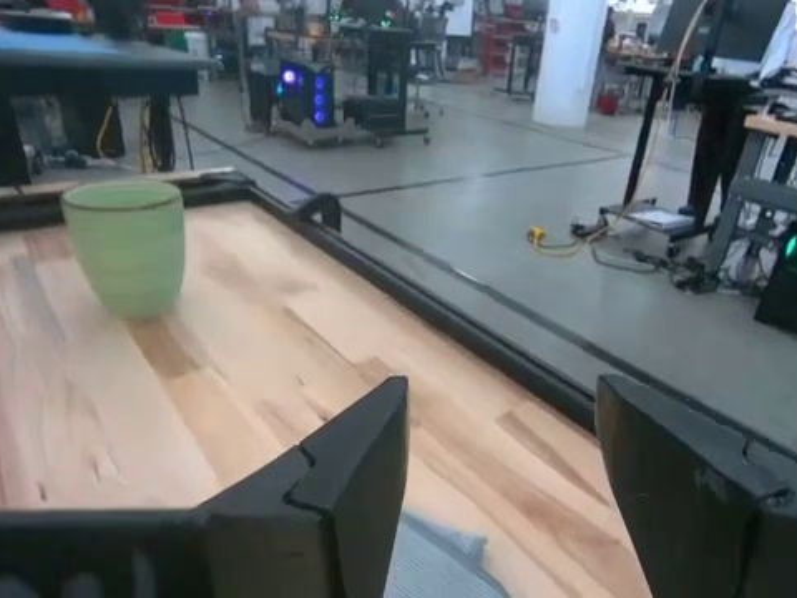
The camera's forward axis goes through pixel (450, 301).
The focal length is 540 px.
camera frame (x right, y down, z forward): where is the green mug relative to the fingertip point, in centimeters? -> (-26.7, -8.6, 30.9)
